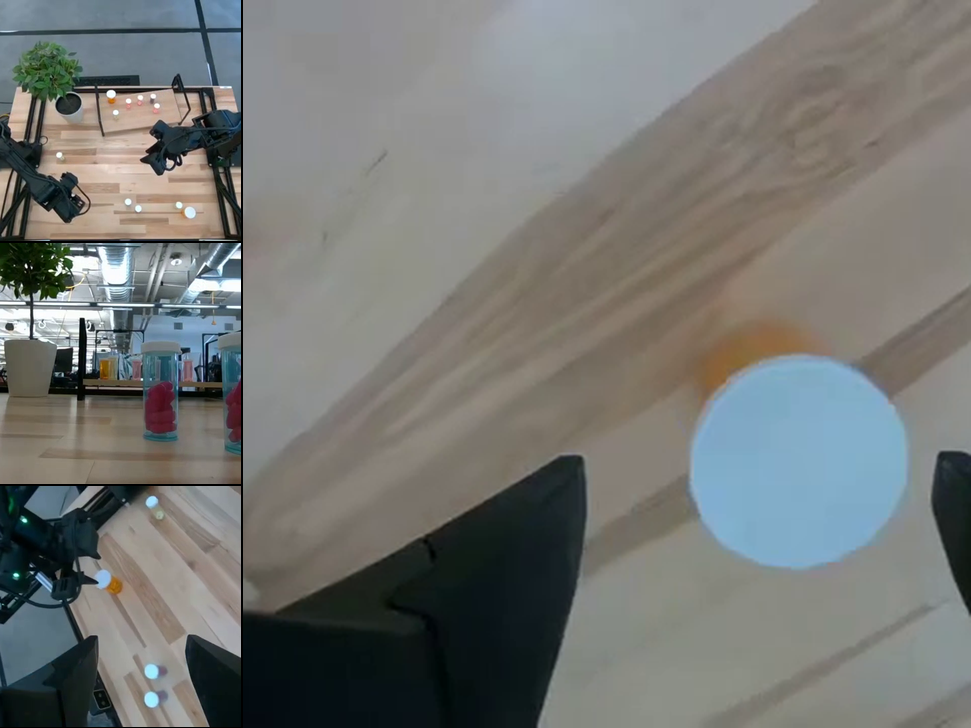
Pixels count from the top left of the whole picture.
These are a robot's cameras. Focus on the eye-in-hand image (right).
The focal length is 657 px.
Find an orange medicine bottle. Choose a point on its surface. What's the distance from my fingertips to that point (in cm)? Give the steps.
Where the fingertips would meet: pixel (761, 484), depth ≈ 11.0 cm
Orange medicine bottle: pixel (800, 455), depth ≈ 13.0 cm
Forward = object depth − fingertip depth = 13.0 − 11.0 = 2.0 cm
Right of the fingertips ≈ 1.0 cm
Down from the fingertips ≈ -0.2 cm
Distance = √(forward² + right² + down²) = √(2.0² + 1.0² + (-0.2)²) = 2.2 cm
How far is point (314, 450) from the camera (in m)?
0.196
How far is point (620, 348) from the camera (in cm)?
19.2
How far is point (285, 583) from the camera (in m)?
0.206
